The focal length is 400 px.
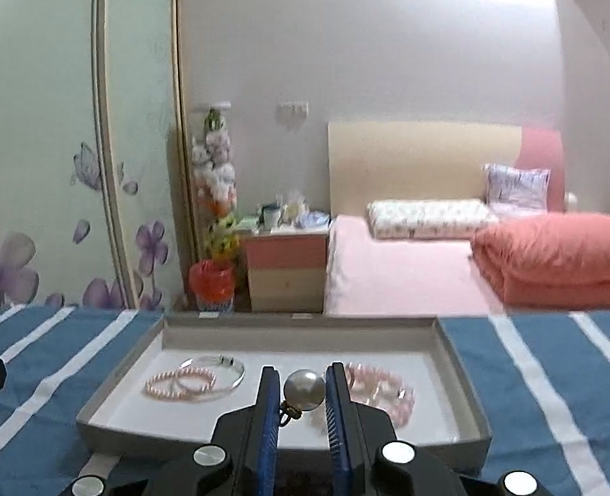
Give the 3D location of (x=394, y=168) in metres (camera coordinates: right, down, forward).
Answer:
(0.513, -0.463, 2.249)

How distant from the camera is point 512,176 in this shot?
2082mm

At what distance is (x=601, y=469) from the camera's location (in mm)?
215

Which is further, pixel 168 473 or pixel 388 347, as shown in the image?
pixel 388 347

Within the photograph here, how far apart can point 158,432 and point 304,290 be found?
6.178 ft

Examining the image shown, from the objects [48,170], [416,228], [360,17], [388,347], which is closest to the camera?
[388,347]

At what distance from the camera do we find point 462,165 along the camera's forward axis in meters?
2.193

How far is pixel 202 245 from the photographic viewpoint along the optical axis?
2.446m

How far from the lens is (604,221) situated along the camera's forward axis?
1190mm

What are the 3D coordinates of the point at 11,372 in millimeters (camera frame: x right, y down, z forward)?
(-374, 151, 388)

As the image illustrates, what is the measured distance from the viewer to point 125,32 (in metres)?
1.611

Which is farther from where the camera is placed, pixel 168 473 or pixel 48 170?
pixel 48 170

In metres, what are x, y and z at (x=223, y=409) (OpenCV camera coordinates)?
(-0.075, 0.147, 0.341)

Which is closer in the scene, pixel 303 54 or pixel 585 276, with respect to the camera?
pixel 585 276

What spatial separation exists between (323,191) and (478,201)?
923 millimetres

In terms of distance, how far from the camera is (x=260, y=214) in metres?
2.303

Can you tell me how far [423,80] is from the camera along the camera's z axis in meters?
2.173

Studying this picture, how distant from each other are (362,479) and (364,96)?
2388mm

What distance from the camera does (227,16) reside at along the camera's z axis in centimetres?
215.8

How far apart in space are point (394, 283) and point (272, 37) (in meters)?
1.680

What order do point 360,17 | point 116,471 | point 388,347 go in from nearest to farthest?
point 116,471 < point 388,347 < point 360,17

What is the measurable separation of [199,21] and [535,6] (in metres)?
2.167

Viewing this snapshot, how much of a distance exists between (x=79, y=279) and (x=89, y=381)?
3.868ft
